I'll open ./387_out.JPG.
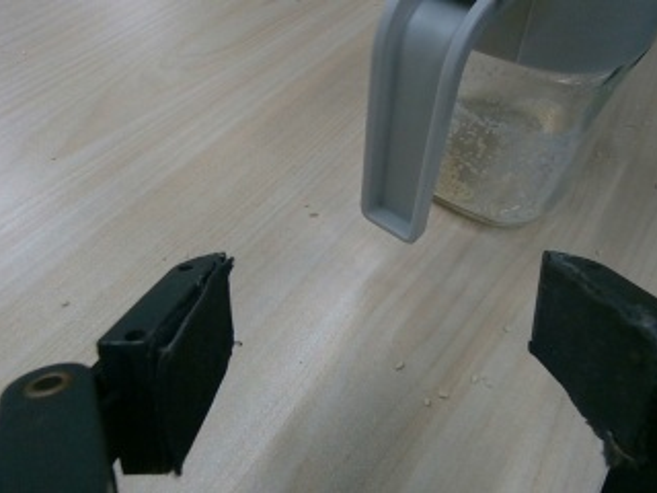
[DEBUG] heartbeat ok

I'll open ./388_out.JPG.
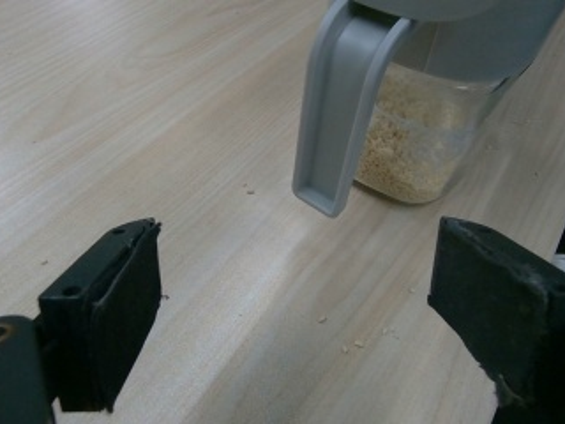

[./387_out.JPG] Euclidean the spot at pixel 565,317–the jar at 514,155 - 3.0 in
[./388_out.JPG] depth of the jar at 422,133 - 5.9 in
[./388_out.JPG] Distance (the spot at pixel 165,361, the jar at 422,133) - 5.1 in
